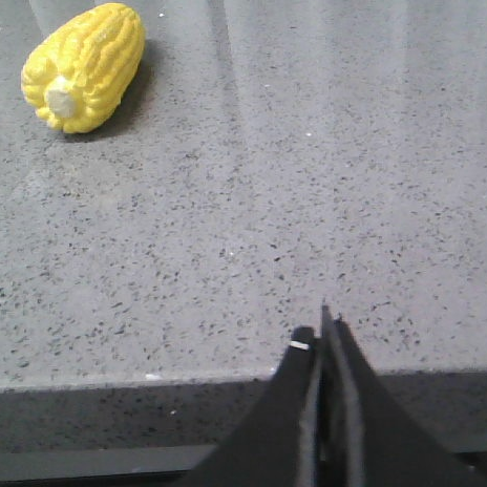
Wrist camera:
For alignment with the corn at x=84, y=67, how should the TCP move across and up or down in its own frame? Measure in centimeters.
left 12.9cm, up 5.0cm
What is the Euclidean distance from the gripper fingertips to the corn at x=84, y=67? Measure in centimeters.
approx. 24.0cm
